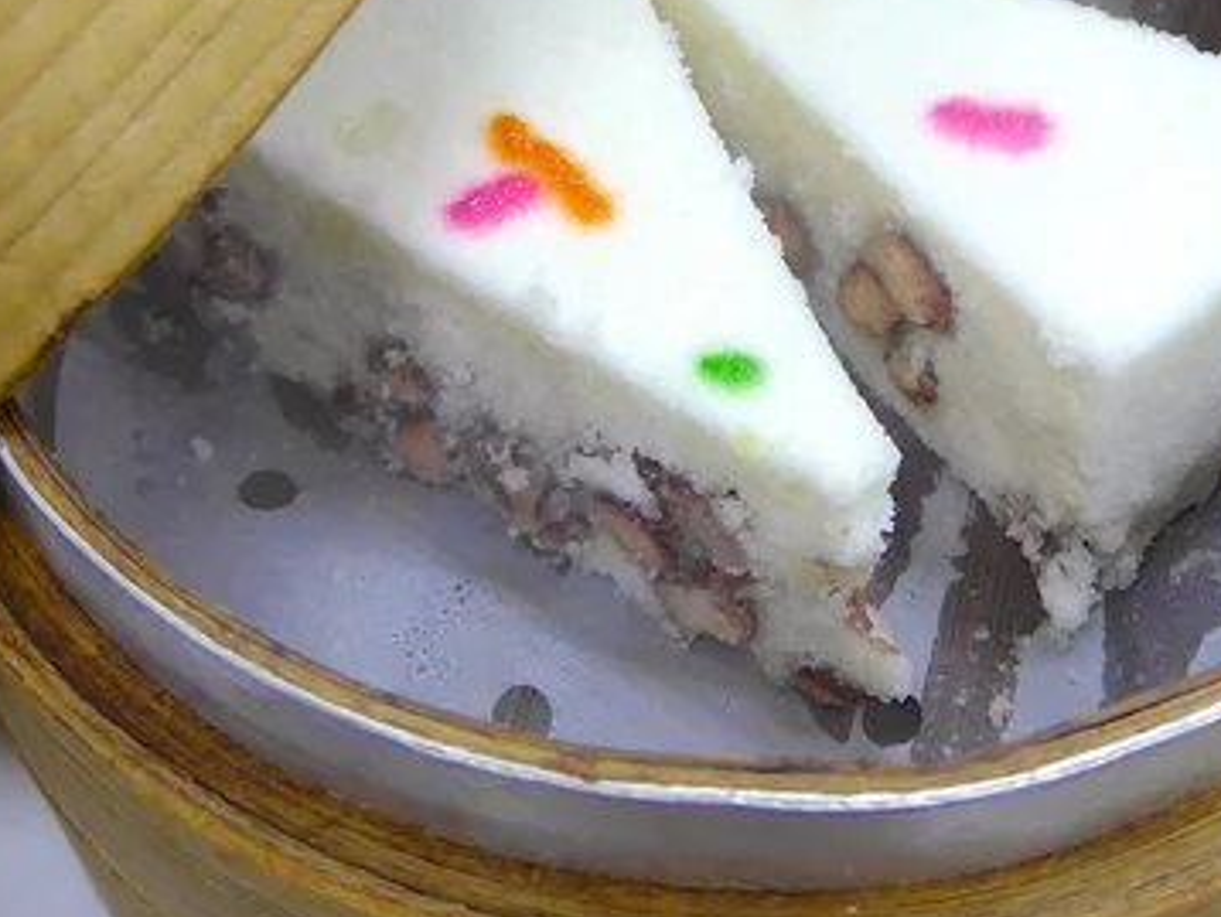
Tell me the distance from the camera to the second cake slice located at (1018, 209).
(1) 0.160 m (2) 0.053 m (3) 0.278 m (4) 0.092 m
3
In this picture, how far from the camera is the triangular cake slice located at (561, 284)?
(1) 0.270 m (2) 0.462 m
1
